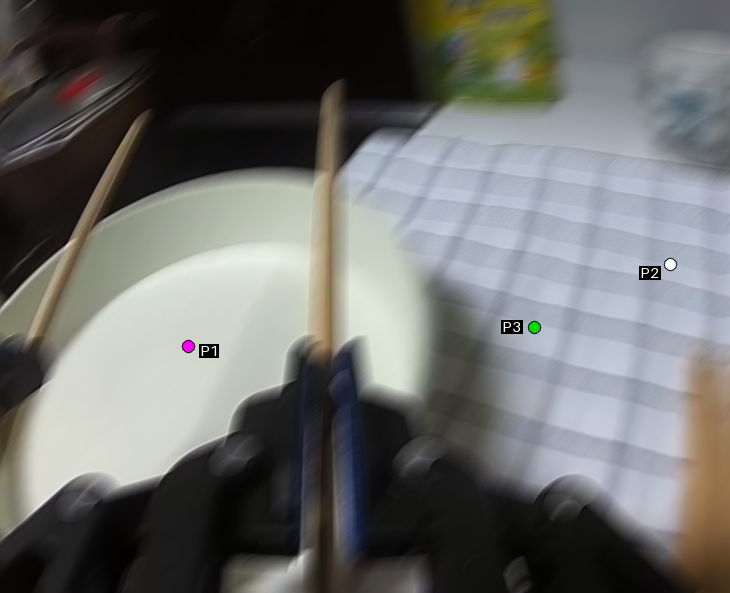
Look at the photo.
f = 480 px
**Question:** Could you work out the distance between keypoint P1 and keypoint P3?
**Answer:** 8.4 inches

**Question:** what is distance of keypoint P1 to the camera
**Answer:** 11.4 inches

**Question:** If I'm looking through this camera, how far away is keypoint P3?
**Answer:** 10.9 inches

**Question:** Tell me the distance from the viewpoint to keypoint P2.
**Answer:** 11.0 inches

